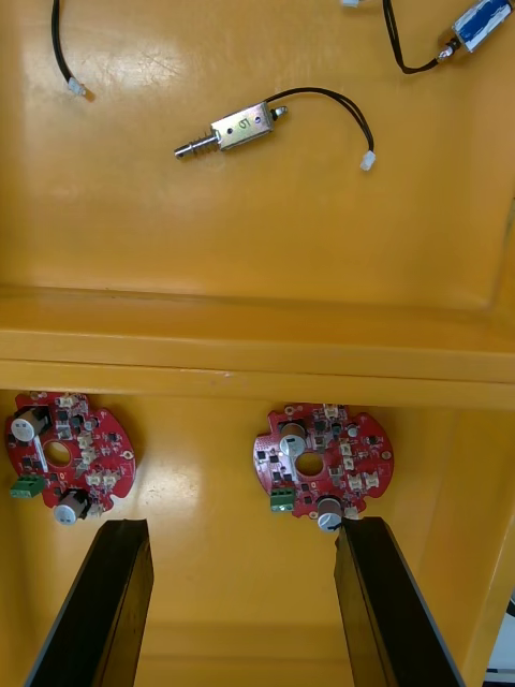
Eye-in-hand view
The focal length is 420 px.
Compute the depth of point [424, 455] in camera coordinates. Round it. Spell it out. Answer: Twenty-nine centimetres.
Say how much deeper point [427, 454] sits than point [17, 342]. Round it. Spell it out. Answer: Nine centimetres.
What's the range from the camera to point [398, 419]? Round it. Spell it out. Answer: Twenty-eight centimetres.
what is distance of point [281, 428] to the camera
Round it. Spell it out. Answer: Twenty-seven centimetres.
